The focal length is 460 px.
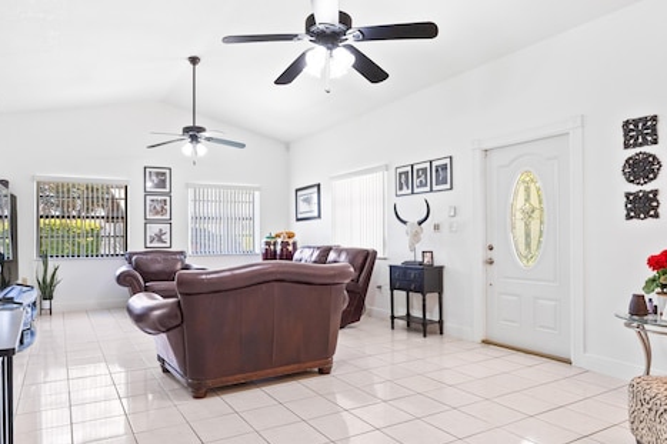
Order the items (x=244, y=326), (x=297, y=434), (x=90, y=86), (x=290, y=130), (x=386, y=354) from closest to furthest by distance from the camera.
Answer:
(x=297, y=434) < (x=244, y=326) < (x=386, y=354) < (x=90, y=86) < (x=290, y=130)

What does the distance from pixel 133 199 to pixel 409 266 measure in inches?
182

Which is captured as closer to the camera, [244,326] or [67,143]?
[244,326]

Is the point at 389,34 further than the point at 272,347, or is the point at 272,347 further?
the point at 272,347

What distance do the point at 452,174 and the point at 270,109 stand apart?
314cm

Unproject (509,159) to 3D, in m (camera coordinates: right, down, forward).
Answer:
(1.75, -0.62, 4.90)

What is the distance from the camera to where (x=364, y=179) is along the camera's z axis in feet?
22.7

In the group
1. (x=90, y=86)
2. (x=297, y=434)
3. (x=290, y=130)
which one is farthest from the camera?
(x=290, y=130)

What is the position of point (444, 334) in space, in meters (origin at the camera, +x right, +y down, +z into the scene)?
(1.27, 1.31, 5.45)

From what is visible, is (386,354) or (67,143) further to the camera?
(67,143)

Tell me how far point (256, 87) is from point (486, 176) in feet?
10.7

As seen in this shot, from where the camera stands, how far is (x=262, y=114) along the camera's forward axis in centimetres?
750

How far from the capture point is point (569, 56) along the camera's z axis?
4304mm

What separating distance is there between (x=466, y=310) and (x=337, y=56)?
131 inches

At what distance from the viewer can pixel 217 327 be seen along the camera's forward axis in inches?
125

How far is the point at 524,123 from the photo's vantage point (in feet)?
15.3

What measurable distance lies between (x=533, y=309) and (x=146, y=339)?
13.3ft

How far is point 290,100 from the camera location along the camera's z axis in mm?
6762

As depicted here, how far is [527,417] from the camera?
2.98m

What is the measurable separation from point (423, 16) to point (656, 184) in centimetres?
227

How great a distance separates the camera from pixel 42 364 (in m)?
3.93

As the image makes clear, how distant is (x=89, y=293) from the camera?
6.93 m

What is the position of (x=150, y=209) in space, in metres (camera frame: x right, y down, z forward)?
(-3.04, -0.21, 7.49)
